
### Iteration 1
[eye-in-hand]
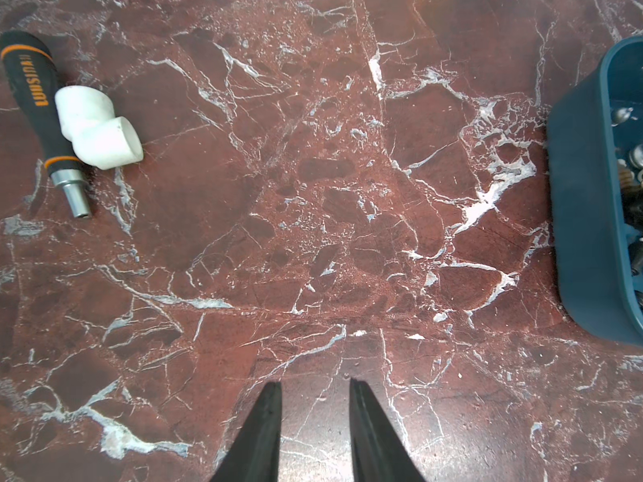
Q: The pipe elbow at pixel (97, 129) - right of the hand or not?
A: No.

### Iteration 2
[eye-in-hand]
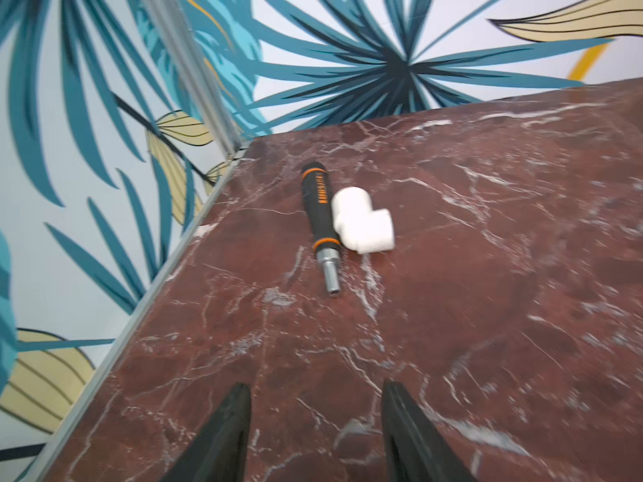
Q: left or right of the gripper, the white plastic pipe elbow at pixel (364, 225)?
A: Right.
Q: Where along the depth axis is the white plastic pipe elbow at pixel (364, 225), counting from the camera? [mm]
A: 230 mm.
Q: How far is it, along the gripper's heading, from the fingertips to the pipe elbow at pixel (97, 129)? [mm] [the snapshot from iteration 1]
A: 163 mm.
